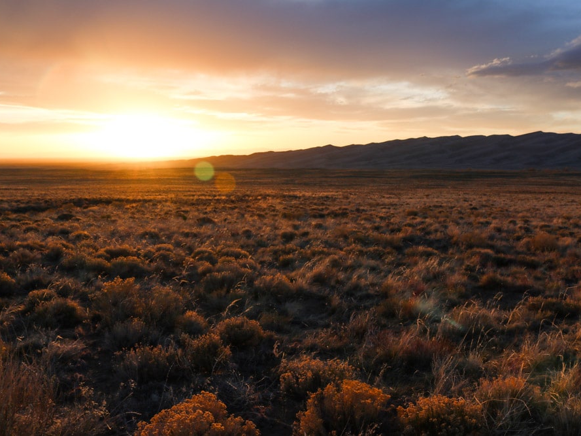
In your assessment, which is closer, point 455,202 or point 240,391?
point 240,391

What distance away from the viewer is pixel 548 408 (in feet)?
10.9

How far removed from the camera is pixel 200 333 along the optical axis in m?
5.24

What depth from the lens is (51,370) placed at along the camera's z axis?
163 inches

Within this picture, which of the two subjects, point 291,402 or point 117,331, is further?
point 117,331

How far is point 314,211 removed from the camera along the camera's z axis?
21669mm

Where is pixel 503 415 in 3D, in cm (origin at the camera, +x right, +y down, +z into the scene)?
(178, 165, 323)

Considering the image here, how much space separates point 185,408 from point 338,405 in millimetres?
1221

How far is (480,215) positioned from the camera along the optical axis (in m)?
20.0

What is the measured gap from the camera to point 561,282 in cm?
756

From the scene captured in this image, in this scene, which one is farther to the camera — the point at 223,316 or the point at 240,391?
the point at 223,316

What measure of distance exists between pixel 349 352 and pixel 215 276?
355 centimetres

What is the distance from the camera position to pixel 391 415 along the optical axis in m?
3.48

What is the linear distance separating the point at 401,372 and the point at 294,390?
124 centimetres

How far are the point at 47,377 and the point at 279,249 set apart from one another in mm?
7754

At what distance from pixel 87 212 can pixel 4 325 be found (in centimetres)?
1765

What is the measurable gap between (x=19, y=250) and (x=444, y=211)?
1923cm

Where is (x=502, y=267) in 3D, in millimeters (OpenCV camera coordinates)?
(5111, 1184, 9317)

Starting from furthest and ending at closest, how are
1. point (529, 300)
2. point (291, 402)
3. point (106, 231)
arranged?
point (106, 231) > point (529, 300) > point (291, 402)

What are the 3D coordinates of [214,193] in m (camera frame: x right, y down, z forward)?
(-7.74, -2.53, 39.91)

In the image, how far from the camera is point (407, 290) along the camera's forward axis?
7111mm

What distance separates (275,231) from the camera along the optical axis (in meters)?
14.2

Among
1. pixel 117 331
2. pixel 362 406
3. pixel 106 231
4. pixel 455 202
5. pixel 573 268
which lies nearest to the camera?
pixel 362 406
